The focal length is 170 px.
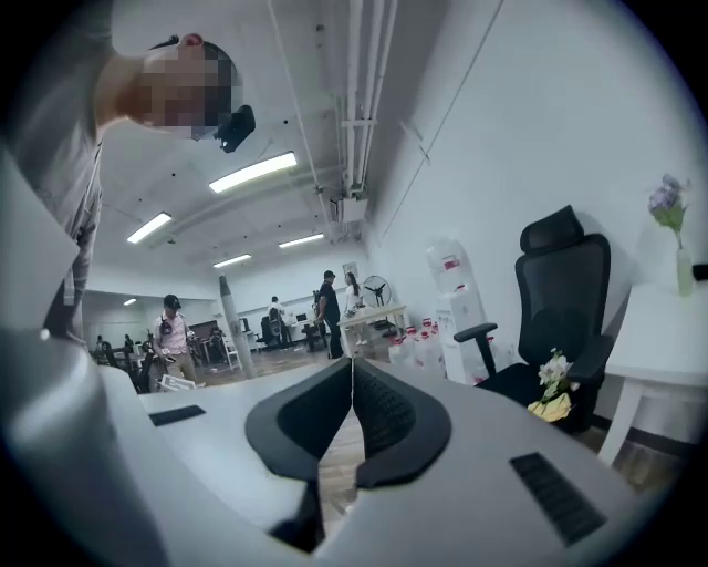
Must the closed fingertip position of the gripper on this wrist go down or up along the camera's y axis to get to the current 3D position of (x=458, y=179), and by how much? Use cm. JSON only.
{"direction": "up", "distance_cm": 77.0}

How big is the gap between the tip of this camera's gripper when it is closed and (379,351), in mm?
2870

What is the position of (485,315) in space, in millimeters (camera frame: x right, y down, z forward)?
(998, 313, 1113)

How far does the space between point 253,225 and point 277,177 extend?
144.9cm

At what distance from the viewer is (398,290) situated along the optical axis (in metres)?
3.10

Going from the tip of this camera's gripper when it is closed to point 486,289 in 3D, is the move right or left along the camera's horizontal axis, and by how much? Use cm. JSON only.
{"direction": "right", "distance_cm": 96.2}

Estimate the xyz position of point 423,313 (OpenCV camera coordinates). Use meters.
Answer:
(0.920, 0.548, 2.249)

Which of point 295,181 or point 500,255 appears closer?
point 500,255

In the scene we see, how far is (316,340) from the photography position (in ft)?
13.38

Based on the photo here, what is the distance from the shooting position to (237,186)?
7.426ft

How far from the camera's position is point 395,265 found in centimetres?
295.6

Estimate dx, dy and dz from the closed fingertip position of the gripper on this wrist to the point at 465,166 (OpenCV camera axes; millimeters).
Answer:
(760, -818, 829)

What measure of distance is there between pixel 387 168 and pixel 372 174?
801mm

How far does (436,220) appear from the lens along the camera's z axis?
58.41 inches

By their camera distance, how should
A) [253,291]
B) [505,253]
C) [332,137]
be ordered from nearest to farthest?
[505,253], [332,137], [253,291]

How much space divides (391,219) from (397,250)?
0.52 m

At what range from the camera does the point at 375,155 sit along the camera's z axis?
2.43 m

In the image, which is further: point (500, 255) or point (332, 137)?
point (332, 137)

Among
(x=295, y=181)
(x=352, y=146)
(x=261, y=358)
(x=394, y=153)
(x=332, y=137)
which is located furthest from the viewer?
(x=261, y=358)

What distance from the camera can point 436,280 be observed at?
4.434 feet

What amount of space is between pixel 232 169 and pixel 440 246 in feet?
9.97

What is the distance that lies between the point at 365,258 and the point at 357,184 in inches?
93.89

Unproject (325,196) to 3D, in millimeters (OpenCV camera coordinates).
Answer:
(-610, -1480, 2945)

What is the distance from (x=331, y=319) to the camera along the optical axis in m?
2.54

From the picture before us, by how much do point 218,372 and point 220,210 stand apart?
11.126 feet

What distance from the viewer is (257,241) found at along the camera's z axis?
392.8cm
